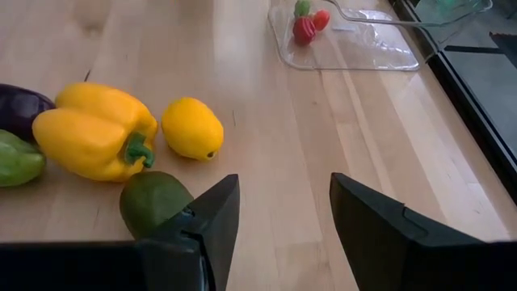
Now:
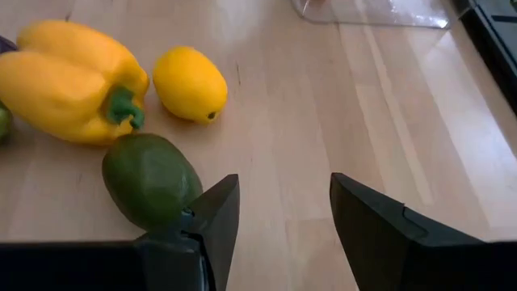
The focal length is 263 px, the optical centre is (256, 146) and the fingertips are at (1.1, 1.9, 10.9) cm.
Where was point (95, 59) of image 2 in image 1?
[116, 112]
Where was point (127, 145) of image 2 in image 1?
[141, 182]
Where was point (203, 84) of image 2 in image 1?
[203, 128]
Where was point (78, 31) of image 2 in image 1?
[103, 91]
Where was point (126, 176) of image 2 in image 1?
[140, 208]
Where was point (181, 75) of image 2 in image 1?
[185, 121]
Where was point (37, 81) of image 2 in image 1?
[70, 132]
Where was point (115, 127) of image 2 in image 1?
[130, 166]
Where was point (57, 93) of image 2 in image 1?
[87, 142]
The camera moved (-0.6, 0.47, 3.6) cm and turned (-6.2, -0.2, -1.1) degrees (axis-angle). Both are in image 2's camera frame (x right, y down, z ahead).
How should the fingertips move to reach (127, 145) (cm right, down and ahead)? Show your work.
Match in image 1: (141, 182)
Lens distortion: small
With the camera's turn undone = (141, 182) rotated by (6.2, 0.2, 1.1) degrees = (143, 151)
Shift in x = 143 − 127 = 16 px
Pixels from centre = 143 − 256 = -113 px
Depth = (focal length × move right − pixels from centre × move ahead) ÷ shift = (263 × (-0.6) − (-113) × 3.6) ÷ 16 = (-157.8 − (-406.8)) ÷ 16 = 249 ÷ 16 = 15.6 cm
Right of the camera = (x − centre x) × depth ÷ focal length = (127 − 256) × 15.6 ÷ 263 = -7.7 cm
Down from the camera = (y − centre y) × depth ÷ focal length = (145 − 146) × 15.6 ÷ 263 = -0.1 cm
Offset = (right, down, depth) − fingertips = (-7.7, -0.1, 15.6) − (1.1, 1.9, 10.9) = (-8.8, -2.0, 4.7) cm
Between the fingers? no
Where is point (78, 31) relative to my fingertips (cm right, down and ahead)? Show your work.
Match in image 1: (103, 91)
Lens distortion: small
With the camera's turn undone = (103, 91) rotated by (6.2, 0.2, 1.1) degrees = (101, 58)
Shift in y = 58 − 31 = 27 px
Pixels from centre = 58 − 146 = -88 px
Depth = (focal length × move down − pixels from centre × move ahead) ÷ shift = (263 × 0.47 − (-88) × 3.6) ÷ 27 = (123.61 − (-316.8)) ÷ 27 = 440.41 ÷ 27 = 16.3 cm
Right of the camera ≈ -11.2 cm
Down from the camera ≈ -7.3 cm
Offset = (right, down, depth) − fingertips = (-11.2, -7.3, 16.3) − (1.1, 1.9, 10.9) = (-12.3, -9.2, 5.4) cm
Between the fingers? no
